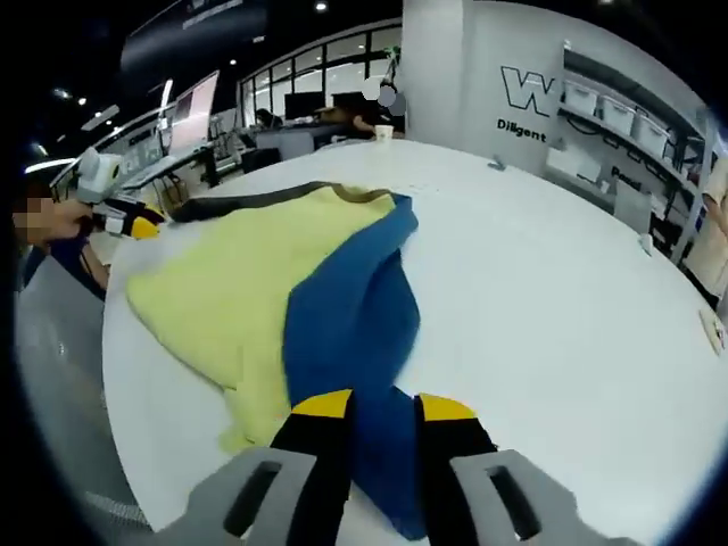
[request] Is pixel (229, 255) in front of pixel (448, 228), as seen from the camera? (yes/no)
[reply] yes
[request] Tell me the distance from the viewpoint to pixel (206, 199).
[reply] ~367 millimeters
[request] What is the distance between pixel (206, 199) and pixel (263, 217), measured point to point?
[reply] ~166 millimeters
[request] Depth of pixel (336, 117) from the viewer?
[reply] ~1855 millimeters
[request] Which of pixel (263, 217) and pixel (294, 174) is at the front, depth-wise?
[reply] pixel (263, 217)
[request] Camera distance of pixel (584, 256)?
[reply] ~308 millimeters
